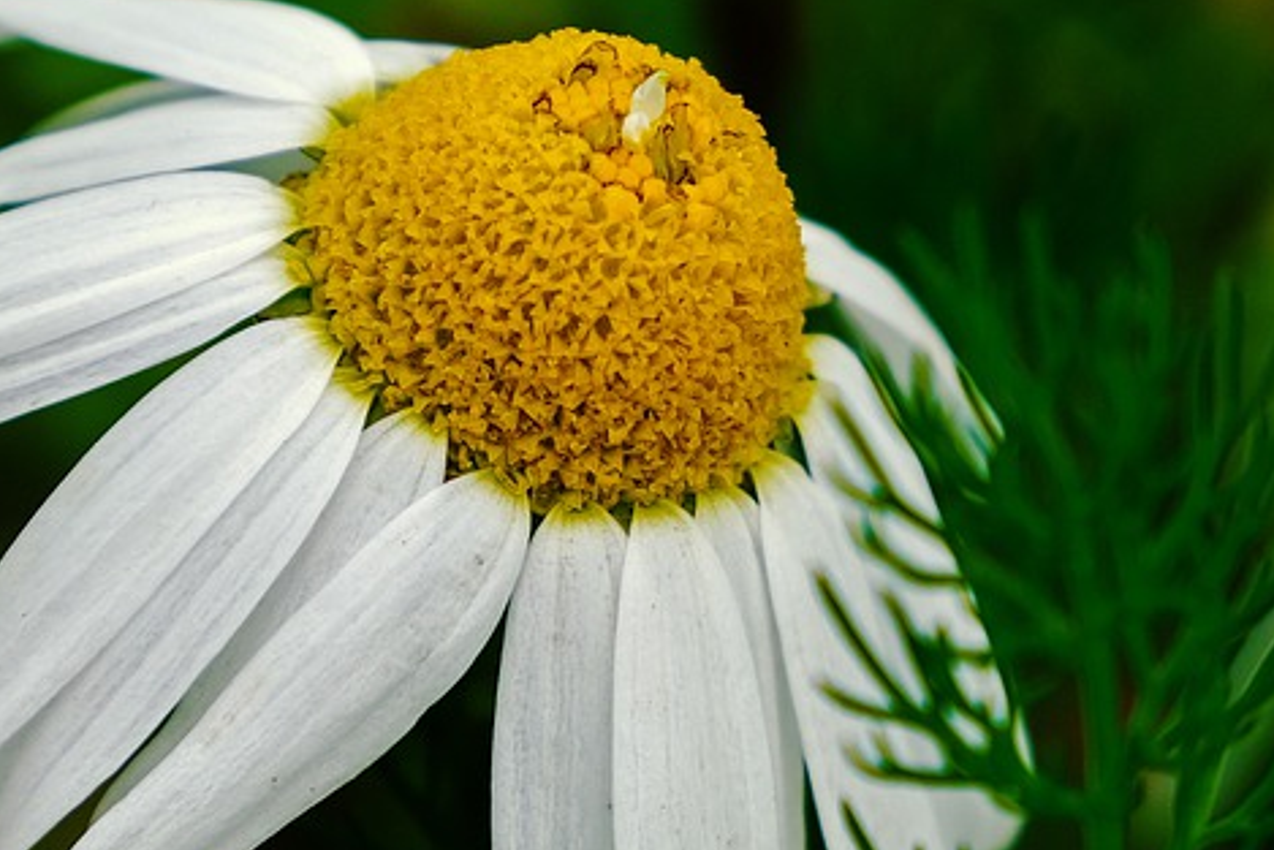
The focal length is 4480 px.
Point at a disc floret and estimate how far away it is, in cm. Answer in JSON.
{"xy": [566, 267], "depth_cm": 10.6}
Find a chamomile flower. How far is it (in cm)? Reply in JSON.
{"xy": [416, 490], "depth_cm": 10.5}
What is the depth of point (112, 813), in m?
0.10
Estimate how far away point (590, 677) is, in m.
0.10
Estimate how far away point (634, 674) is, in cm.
10.3
